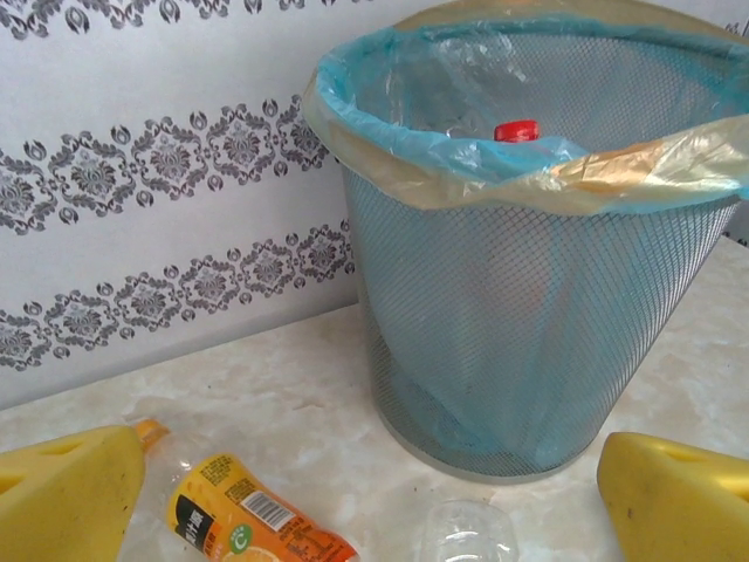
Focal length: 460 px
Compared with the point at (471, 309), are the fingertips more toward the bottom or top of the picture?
The fingertips are nearer the bottom of the picture than the point at (471, 309).
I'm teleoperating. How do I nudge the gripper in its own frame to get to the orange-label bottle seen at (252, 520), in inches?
It's 2.9 inches left, 7.5 inches down and 5.0 inches forward in the gripper's frame.
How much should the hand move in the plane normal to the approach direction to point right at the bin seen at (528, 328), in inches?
Aligning the claw with the bin seen at (528, 328) in the end effector's frame takes 3.4 inches right and 2.4 inches down.
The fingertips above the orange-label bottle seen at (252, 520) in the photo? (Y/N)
Y.
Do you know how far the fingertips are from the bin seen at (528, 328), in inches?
I'd put it at 7.2 inches.
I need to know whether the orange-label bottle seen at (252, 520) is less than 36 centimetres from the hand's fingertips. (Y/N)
Y
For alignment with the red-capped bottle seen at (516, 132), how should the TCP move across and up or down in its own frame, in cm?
The alignment correction needed for the red-capped bottle seen at (516, 132) in the tool frame is 10.3 centimetres right and 2.6 centimetres up.
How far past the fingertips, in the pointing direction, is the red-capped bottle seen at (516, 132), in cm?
Estimated 27.0 centimetres.
